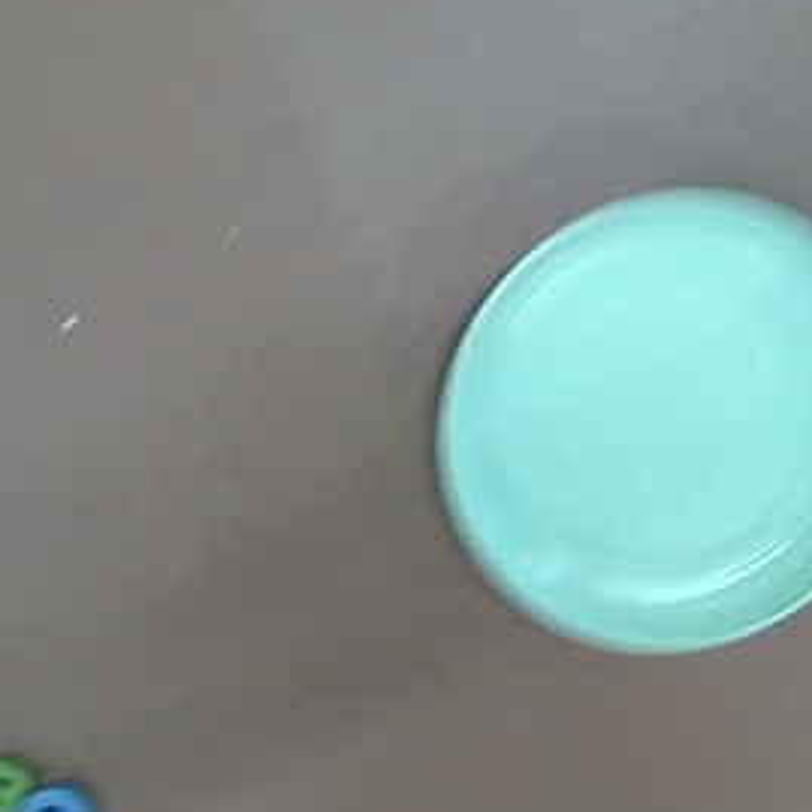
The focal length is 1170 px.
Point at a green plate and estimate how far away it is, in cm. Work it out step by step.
Pixel: (671, 436)
Endpoints: (674, 191), (674, 650)
Size in the image = 650 - 191 = 459 px
Real size ≈ 20.0 cm
Depth = focal length * real size / size in the image = 1170 * 20.0 / 459 = 51.0 cm
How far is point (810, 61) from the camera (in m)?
0.49
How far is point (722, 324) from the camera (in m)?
0.51
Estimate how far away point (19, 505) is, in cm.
53.2
